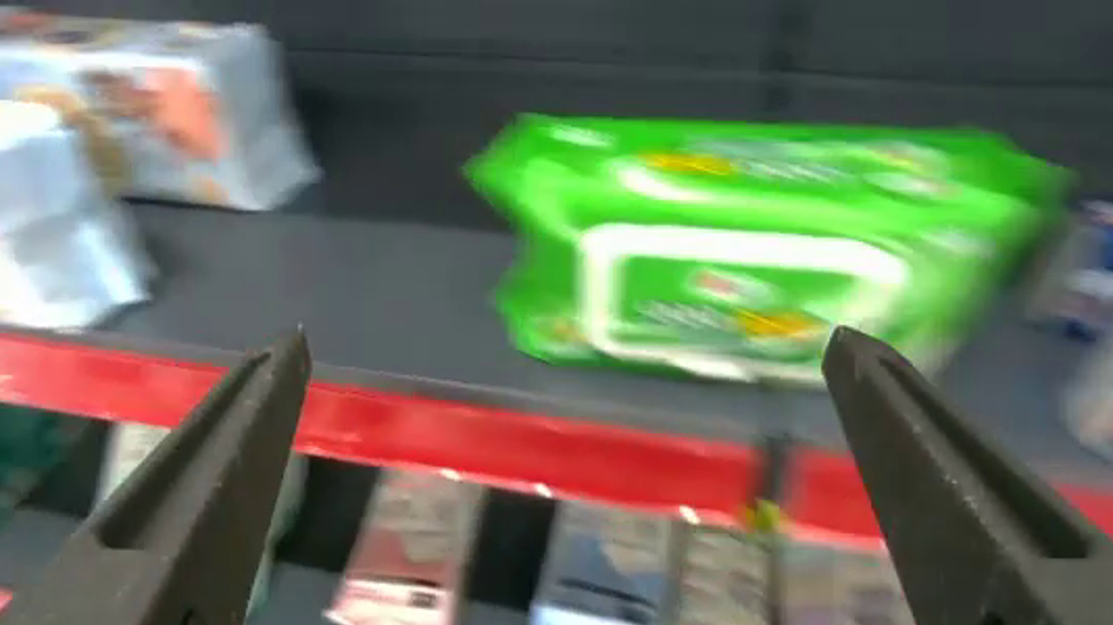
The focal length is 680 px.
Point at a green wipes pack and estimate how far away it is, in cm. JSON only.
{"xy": [728, 236], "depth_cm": 27.2}
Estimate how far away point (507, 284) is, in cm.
36.8
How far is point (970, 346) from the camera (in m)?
0.35
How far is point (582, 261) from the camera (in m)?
0.29
